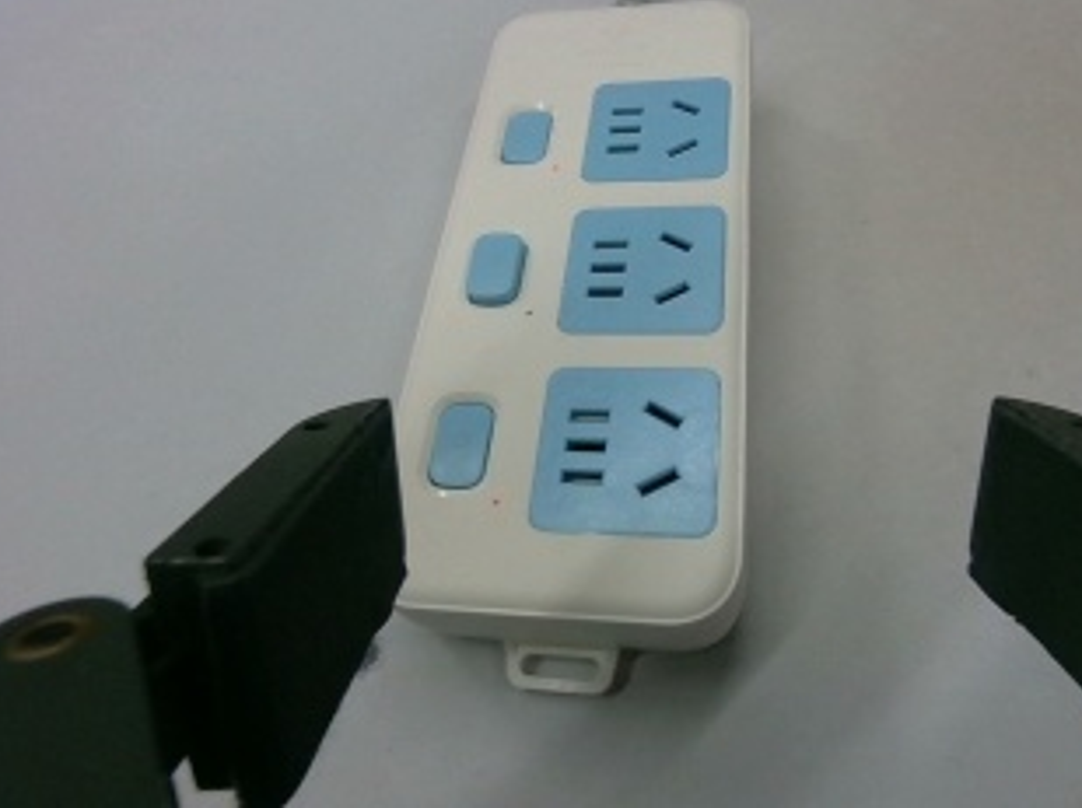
- I'd like to know the width of the power strip.
(a) 0.047 meters
(b) 0.069 meters
- (b) 0.069 meters
- The power strip located at <572, 421> and the blue switch located at <467, 417>: distance?
- 0.022 meters
- What is the depth value of the power strip?
(a) 0.282 meters
(b) 0.149 meters
- (b) 0.149 meters
